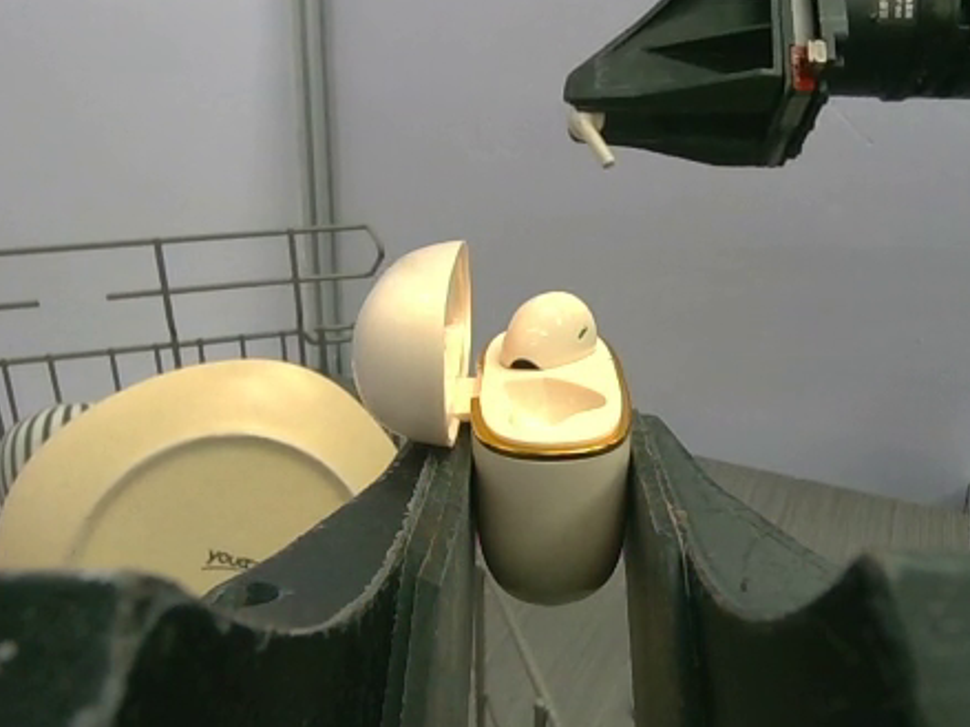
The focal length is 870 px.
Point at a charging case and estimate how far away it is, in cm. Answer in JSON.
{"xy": [553, 429], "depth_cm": 11.4}
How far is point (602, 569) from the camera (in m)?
0.120
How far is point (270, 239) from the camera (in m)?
0.949
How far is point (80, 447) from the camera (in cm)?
39.3
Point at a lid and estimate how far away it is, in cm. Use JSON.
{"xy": [416, 319], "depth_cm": 11.4}
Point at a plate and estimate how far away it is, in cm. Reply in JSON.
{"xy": [195, 473], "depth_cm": 40.0}
